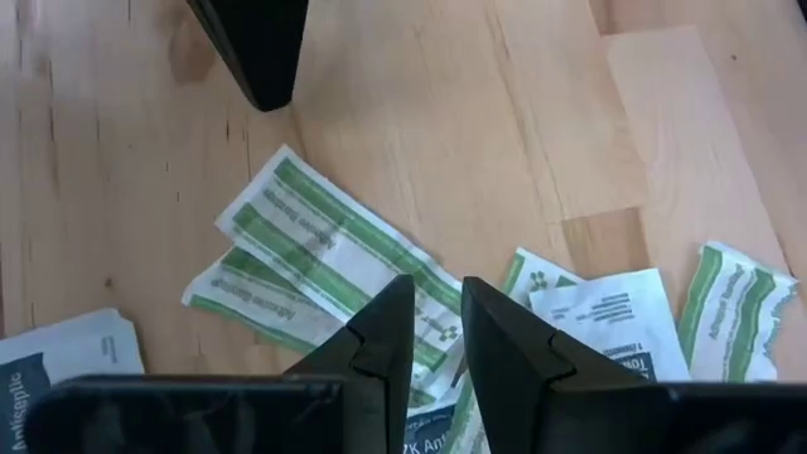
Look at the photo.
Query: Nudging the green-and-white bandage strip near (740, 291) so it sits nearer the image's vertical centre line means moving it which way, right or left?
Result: left
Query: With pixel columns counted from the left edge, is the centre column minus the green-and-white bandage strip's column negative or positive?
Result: negative
